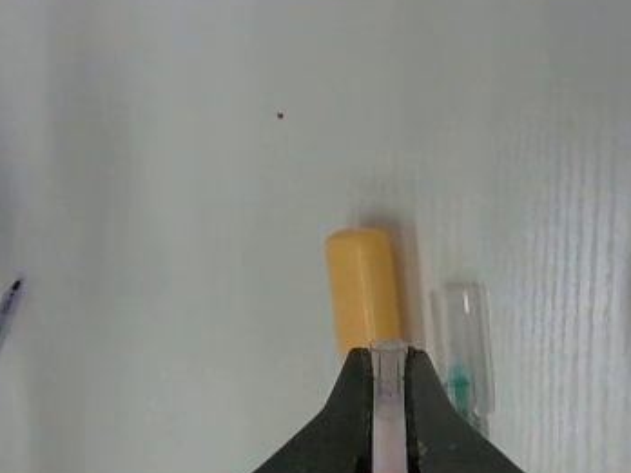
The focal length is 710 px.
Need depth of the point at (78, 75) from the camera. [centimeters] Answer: 35.2 centimetres
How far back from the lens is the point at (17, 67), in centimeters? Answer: 38.6 centimetres
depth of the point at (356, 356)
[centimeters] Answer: 13.9 centimetres
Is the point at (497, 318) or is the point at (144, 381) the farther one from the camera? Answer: The point at (144, 381)
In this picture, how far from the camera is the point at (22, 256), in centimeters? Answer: 40.4 centimetres
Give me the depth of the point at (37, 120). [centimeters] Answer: 37.9 centimetres
